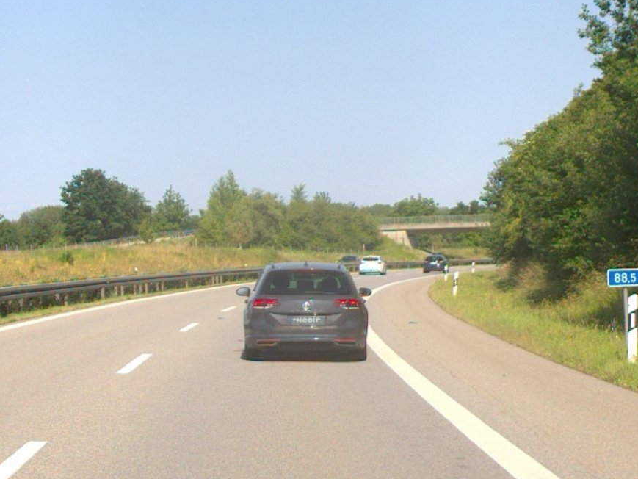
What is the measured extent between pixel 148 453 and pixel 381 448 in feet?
5.97

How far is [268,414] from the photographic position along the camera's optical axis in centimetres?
2306

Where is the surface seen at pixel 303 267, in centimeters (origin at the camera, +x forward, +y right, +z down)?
(3435, -21, 38)

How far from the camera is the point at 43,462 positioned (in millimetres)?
17731

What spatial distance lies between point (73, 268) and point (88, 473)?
52.3m

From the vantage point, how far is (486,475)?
17018 millimetres

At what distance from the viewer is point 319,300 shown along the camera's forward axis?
34.1m

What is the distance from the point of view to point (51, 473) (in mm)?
16950

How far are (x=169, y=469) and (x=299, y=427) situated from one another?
4214mm

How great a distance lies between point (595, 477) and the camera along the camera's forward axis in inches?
667

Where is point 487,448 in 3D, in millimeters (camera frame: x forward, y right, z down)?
(19273, 1289, 1586)

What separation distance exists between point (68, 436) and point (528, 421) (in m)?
4.55

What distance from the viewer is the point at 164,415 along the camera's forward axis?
22.9 metres

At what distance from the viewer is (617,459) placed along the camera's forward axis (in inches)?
726

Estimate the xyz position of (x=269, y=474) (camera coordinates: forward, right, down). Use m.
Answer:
(17.09, -0.34, 1.58)

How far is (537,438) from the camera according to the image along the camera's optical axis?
2006cm
